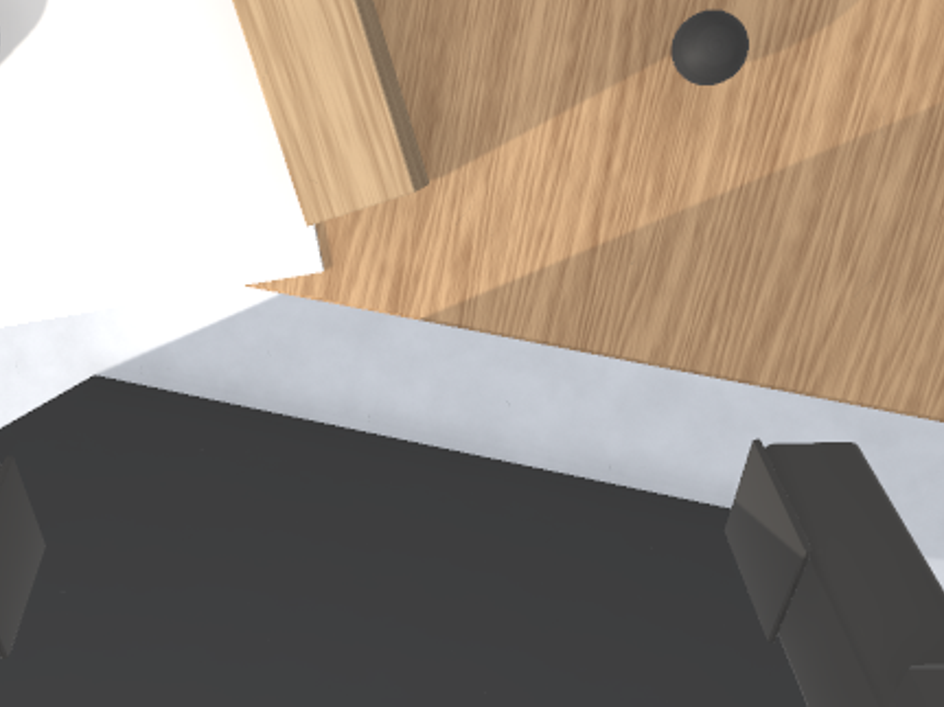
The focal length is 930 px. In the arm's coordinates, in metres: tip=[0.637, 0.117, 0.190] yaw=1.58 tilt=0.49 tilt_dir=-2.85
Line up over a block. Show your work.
Block: pixel (320, 62)
Going straight down, the gripper lands at: (474, 246)
Error right in the picture ≈ -0.049 m
Error up in the picture ≈ 0.070 m
Picture right, in the arm's axes = (cos(yaw), sin(yaw)) = (cos(1.58), sin(1.58)) = (-0.009, 1.000)
Picture up, in the arm's axes = (-sin(yaw), cos(yaw)) = (-1.000, -0.009)
Move = error right * picture right + error up * picture up = -0.049 * (-0.009, 1.000) + 0.070 * (-1.000, -0.009) = (-0.070, -0.050) m
Target = tip + move = (0.637, 0.117) + (-0.070, -0.050) = (0.567, 0.067) m
Length of the move = sqrt((-0.070)^2 + (-0.050)^2) = 0.086 m
Lined up already (within 0.02 m)? 0.086 >= 0.02, so no
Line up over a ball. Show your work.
Ball: pixel (710, 47)
Going straight down, the gripper lands at: (474, 246)
Error right in the picture ≈ 0.085 m
Error up in the picture ≈ 0.073 m
Picture right, in the arm's axes = (cos(yaw), sin(yaw)) = (cos(1.58), sin(1.58)) = (-0.009, 1.000)
Picture up, in the arm's axes = (-sin(yaw), cos(yaw)) = (-1.000, -0.009)
Move = error right * picture right + error up * picture up = 0.085 * (-0.009, 1.000) + 0.073 * (-1.000, -0.009) = (-0.074, 0.084) m
Target = tip + move = (0.637, 0.117) + (-0.074, 0.084) = (0.563, 0.201) m
Length of the move = sqrt((-0.074)^2 + 0.084^2) = 0.112 m
Lined up already (within 0.02 m)? 0.112 >= 0.02, so no
